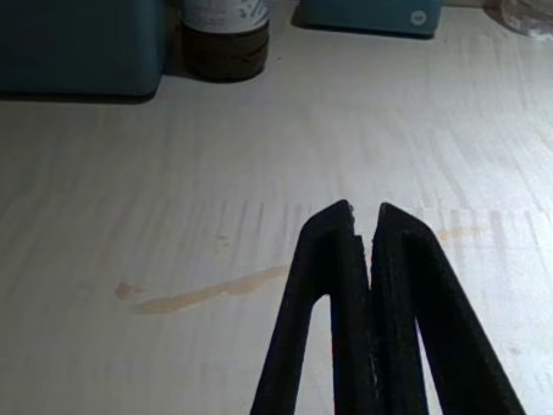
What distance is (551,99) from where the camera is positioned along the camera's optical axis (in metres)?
0.59

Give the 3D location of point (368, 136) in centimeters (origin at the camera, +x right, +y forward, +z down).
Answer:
(6.1, 53.4, -4.7)

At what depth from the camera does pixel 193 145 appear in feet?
1.69

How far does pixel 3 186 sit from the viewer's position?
1.549 ft

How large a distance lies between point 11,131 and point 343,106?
0.732 ft

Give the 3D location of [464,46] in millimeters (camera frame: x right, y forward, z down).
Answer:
(154, 660, -130)

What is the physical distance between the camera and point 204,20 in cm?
56.0

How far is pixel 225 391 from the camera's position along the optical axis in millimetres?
350

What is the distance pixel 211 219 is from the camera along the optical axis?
45.2cm

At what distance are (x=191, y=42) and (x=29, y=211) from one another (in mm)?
189

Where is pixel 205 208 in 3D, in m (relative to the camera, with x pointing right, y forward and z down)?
(-0.040, 0.459, 0.001)

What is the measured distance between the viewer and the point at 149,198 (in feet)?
1.53

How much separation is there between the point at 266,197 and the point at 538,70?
0.28 meters

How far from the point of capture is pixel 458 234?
0.45 meters

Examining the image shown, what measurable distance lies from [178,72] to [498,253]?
0.917 ft

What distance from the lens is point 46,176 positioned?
483mm

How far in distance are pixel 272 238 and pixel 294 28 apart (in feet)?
0.95

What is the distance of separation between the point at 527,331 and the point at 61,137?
31.2cm
